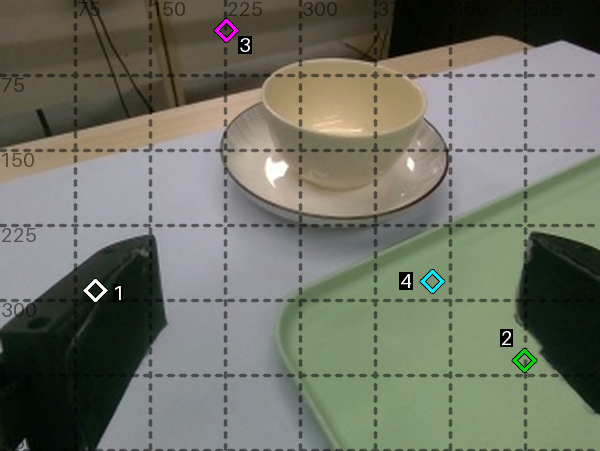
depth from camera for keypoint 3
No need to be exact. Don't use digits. one hundred forty-eight centimetres
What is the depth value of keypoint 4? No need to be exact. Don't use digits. twenty-six centimetres
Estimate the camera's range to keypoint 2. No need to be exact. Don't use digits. twenty-three centimetres
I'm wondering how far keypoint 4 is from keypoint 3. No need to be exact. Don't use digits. one hundred forty-seven centimetres
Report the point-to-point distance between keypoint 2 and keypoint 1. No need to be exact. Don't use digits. twenty-three centimetres
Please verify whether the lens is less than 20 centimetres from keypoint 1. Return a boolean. true
